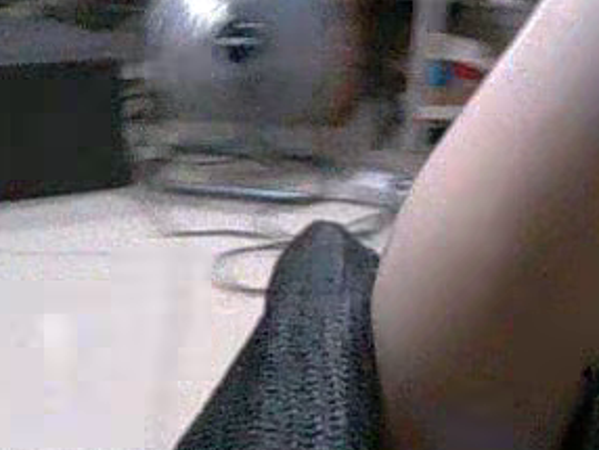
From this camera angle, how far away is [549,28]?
0.063m

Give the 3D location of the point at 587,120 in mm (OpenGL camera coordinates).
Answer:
(21, 8, -59)

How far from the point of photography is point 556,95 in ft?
0.200

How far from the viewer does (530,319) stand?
0.212ft

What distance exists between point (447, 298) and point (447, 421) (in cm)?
1.1

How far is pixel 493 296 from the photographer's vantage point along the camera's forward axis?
65 mm

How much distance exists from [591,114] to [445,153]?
0.050 feet

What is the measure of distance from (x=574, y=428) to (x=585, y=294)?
0.014m

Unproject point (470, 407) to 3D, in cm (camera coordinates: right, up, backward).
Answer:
(1.4, -1.5, -7.0)

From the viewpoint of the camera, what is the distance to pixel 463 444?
0.072m

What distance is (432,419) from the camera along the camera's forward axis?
72 mm

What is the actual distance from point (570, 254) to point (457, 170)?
0.039 ft

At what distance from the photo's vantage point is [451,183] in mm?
68

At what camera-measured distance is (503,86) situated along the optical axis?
0.066m

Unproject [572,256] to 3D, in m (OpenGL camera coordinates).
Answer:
(0.020, -0.002, -0.062)

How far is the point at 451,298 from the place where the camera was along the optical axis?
6.7 cm
